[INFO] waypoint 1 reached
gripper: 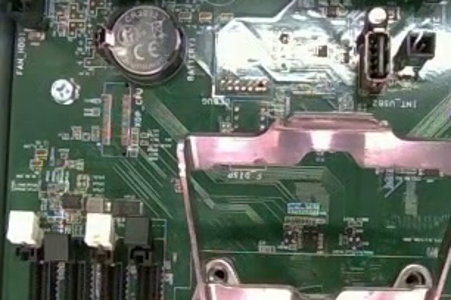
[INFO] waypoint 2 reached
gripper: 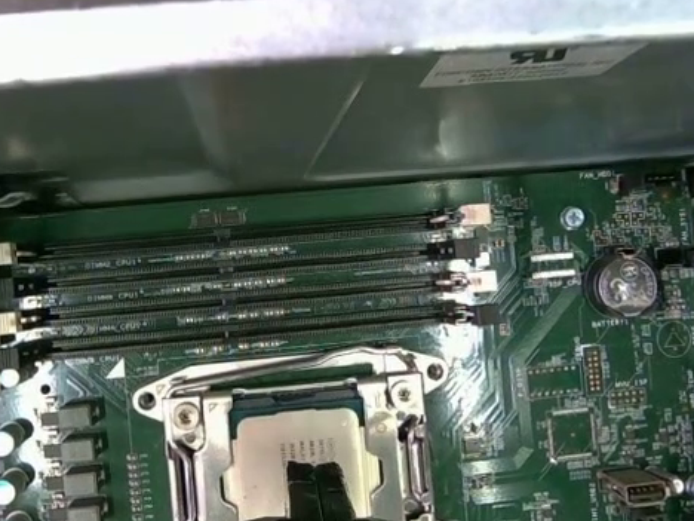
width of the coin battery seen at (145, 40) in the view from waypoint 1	0.9 inches.
